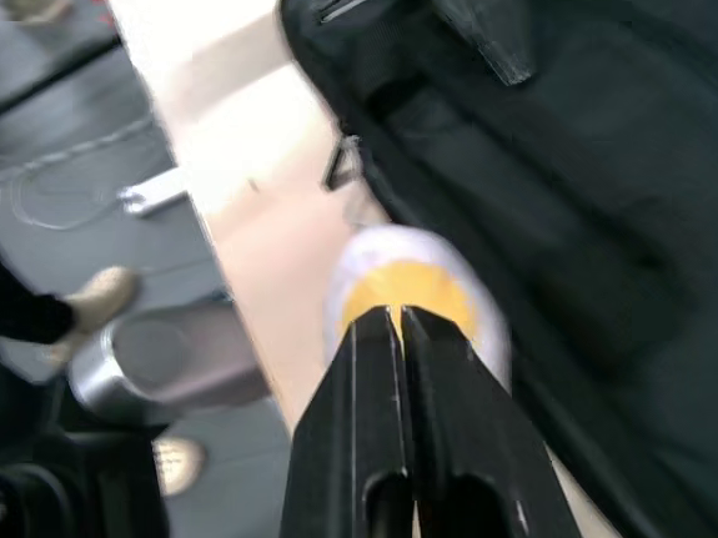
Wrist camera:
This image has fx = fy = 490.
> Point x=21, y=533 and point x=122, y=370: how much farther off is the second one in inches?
The difference in camera distance, point x=122, y=370 minus point x=21, y=533, is 4.3 inches.
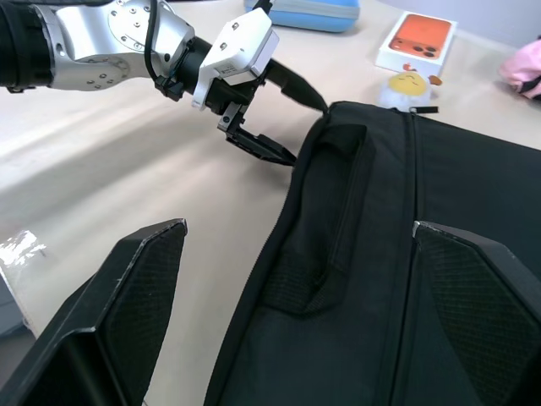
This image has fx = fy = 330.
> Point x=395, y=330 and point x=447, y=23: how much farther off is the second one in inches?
The difference in camera distance, point x=447, y=23 minus point x=395, y=330, is 14.2 inches.
